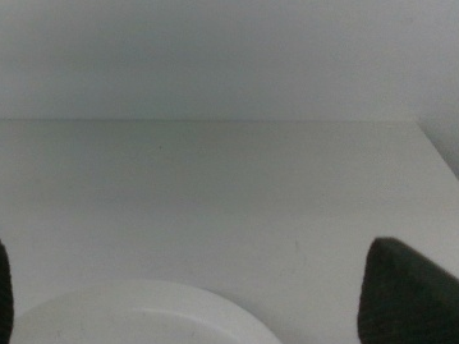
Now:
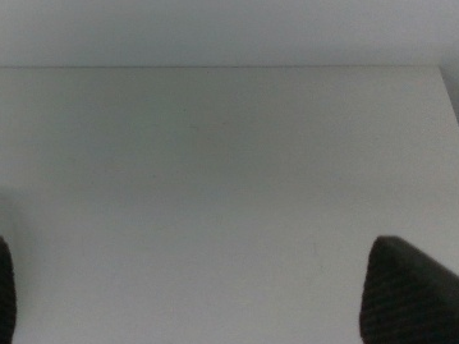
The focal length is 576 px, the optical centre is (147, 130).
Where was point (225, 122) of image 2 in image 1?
[203, 157]
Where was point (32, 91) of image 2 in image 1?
[7, 136]
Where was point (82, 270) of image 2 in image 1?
[33, 262]
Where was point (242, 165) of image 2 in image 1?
[220, 187]
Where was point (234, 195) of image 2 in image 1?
[211, 207]
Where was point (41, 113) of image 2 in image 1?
[13, 150]
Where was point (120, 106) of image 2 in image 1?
[96, 147]
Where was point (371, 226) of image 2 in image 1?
[366, 234]
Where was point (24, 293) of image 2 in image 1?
out of view
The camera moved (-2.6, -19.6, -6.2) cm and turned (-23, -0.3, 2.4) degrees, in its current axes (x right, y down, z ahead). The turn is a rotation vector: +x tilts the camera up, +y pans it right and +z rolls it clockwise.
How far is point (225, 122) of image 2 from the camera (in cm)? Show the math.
Same point in image 1: (203, 157)
Lens distortion: small
Corrected for the turn = (203, 157) rotated by (23, 0.3, -2.4) degrees = (206, -86)
Parallax in y = -86 − 122 = -208 px
Pixels from centre = -86 − 130 = -216 px
Depth = (focal length × move down − pixels from centre × move ahead) ÷ parallax = (576 × (-19.6) − (-216) × (-6.2)) ÷ (-208) = (-11289.6 − 1339.2) ÷ (-208) = -12628.8 ÷ (-208) = 60.7 cm
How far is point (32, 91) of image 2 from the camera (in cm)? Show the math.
Same point in image 1: (7, 136)
Lens distortion: small
Corrected for the turn = (7, 136) rotated by (23, 0.3, -2.4) degrees = (-5, -101)
Parallax in y = -101 − 91 = -192 px
Pixels from centre = -101 − 130 = -231 px
Depth = (focal length × move down − pixels from centre × move ahead) ÷ parallax = (576 × (-19.6) − (-231) × (-6.2)) ÷ (-192) = (-11289.6 − 1432.2) ÷ (-192) = -12721.8 ÷ (-192) = 66.3 cm
